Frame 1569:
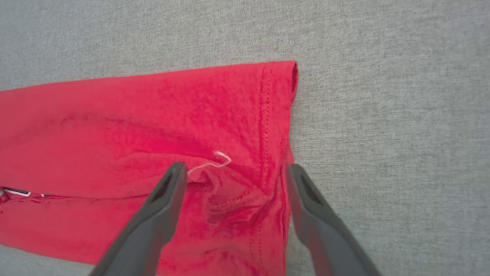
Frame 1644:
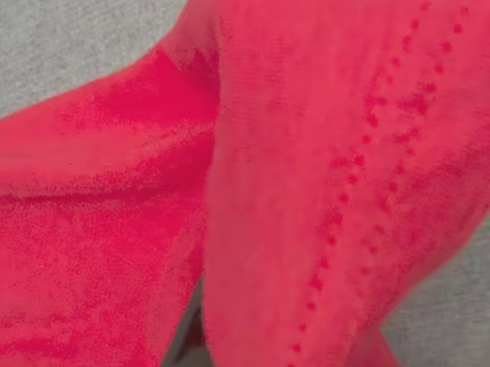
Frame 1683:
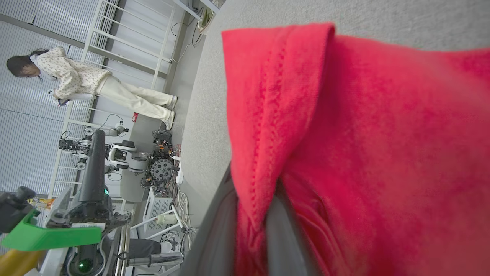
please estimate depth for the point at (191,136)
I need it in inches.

It's roughly 18.8 in from the lens.

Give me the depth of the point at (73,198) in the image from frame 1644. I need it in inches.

I'd estimate 6.6 in.

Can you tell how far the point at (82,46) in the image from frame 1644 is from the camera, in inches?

Roughly 7.2 in from the viewpoint.

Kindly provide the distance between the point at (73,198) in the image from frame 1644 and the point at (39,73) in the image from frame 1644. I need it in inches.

They're about 2.0 in apart.

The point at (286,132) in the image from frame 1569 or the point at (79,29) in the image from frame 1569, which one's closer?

Pretty sure it's the point at (286,132) in the image from frame 1569.

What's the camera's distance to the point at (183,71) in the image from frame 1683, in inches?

The point at (183,71) in the image from frame 1683 sits about 109.6 in away.

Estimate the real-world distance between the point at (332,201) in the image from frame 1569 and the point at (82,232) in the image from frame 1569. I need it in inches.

7.4 in or so.

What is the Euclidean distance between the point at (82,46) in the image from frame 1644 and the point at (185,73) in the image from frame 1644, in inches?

The distance is about 2.0 in.

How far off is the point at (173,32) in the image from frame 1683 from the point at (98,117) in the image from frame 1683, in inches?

Close to 66.1 in.

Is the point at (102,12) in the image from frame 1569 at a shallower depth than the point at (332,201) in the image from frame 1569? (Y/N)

N

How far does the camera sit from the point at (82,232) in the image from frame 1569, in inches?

Looks like 7.4 in.

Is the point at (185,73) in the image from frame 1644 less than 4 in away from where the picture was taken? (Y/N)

N

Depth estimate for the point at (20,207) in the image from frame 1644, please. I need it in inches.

6.8 in, roughly.

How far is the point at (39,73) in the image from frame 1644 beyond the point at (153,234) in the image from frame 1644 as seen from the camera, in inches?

About 1.3 in further away.

